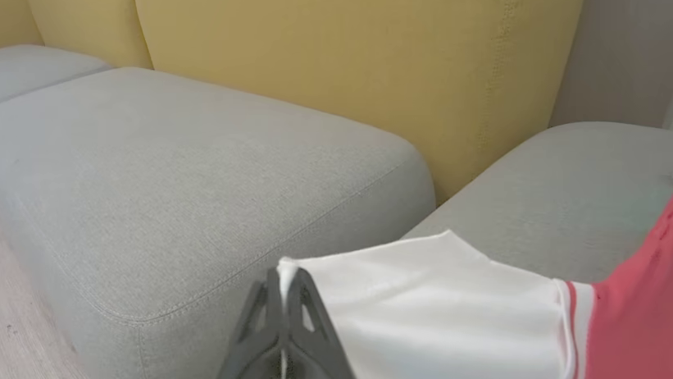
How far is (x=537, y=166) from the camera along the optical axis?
1.756ft

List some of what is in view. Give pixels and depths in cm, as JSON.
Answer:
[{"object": "yellow backrest", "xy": [363, 42], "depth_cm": 74.9}]

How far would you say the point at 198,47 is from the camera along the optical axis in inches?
42.98

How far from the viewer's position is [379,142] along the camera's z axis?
666mm

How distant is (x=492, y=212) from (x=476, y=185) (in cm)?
8.9

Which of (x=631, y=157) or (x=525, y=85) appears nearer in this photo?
(x=631, y=157)

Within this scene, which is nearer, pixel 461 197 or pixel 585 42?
pixel 461 197

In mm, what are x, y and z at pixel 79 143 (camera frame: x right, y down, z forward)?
(-470, -89, 691)

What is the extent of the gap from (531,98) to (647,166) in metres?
0.266

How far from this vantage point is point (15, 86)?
3.832 ft

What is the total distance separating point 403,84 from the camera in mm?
727

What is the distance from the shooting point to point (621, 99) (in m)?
0.819

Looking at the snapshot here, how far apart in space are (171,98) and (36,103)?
38.4 centimetres

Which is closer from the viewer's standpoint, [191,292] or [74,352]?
[191,292]

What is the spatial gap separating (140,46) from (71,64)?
30.1cm

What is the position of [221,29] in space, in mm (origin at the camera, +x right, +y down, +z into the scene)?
(-280, -386, 999)

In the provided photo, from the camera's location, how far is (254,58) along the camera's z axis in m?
0.956

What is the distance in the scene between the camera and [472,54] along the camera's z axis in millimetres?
646
